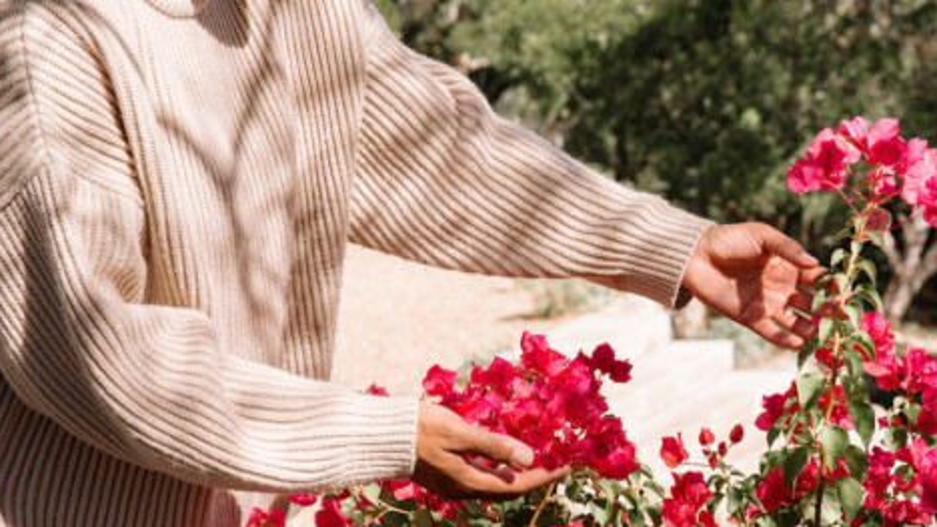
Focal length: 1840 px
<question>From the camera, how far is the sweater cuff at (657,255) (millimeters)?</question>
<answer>Approximately 1970 millimeters.</answer>
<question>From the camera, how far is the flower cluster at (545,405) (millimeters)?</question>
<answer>Approximately 1895 millimeters.</answer>
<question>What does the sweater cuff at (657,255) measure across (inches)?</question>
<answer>Approximately 3.9 inches.</answer>
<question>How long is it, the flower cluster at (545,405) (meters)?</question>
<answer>Approximately 0.230 meters.</answer>
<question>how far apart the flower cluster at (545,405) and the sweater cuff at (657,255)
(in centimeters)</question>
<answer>Approximately 21.4 centimeters.</answer>
